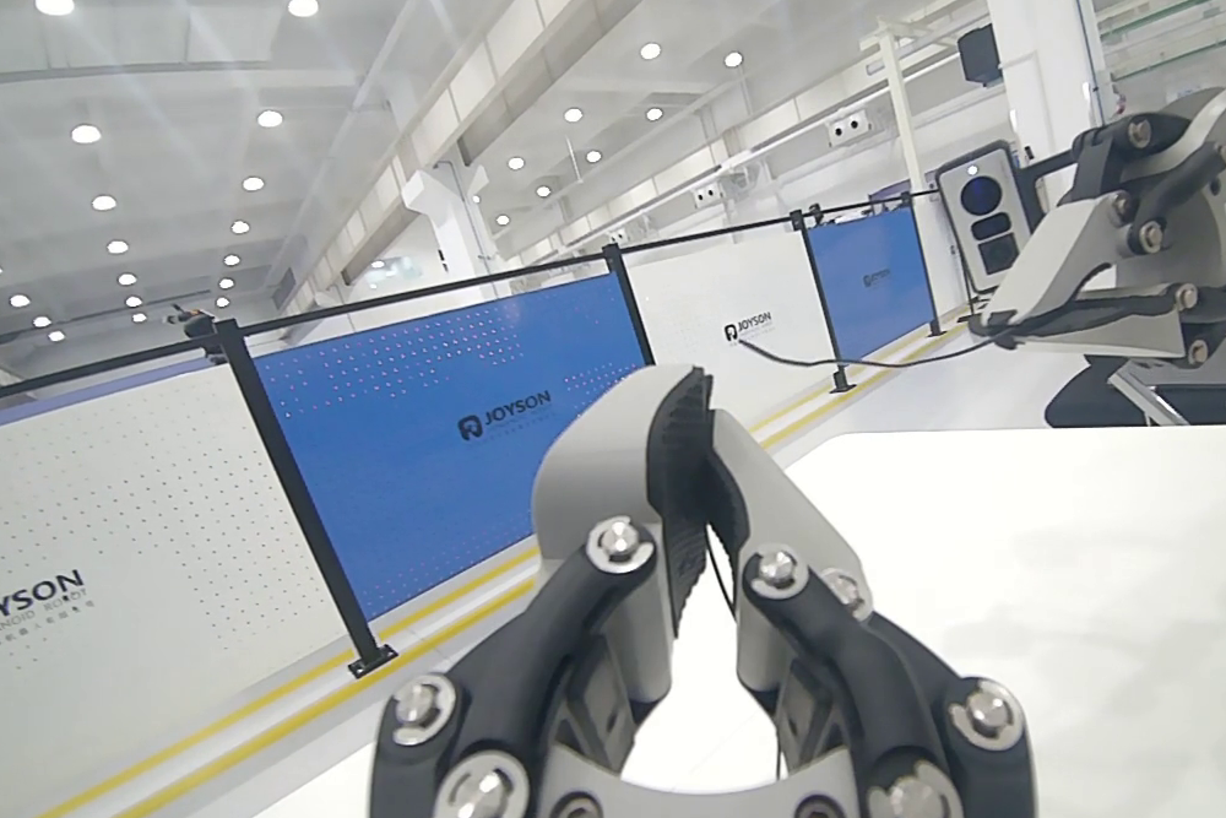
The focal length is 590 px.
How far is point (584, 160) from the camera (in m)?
6.396
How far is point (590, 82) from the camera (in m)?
5.746
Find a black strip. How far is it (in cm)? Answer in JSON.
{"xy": [231, 332], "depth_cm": 161.6}
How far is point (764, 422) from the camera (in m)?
3.353
